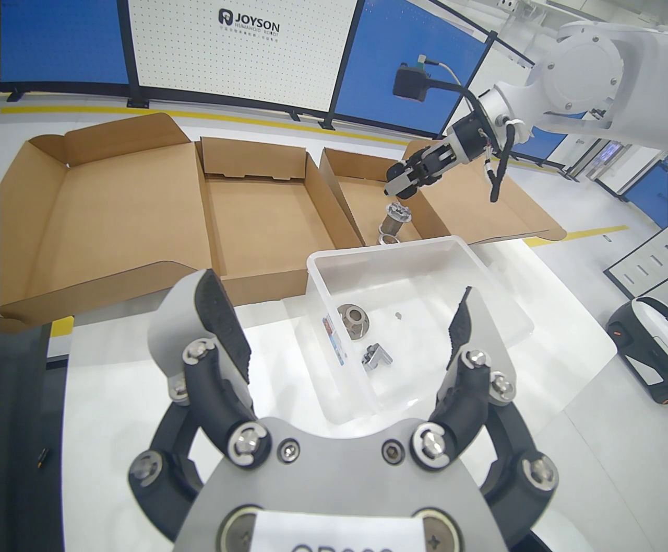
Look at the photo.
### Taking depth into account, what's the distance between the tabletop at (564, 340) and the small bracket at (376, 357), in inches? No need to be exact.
17 inches

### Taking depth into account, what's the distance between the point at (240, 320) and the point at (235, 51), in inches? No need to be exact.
75 inches

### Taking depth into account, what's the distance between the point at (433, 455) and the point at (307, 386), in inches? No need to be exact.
11 inches

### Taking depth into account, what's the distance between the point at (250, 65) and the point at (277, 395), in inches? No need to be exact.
79 inches

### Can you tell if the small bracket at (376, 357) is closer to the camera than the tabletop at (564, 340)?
yes

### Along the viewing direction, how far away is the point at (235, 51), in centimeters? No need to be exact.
147 centimeters

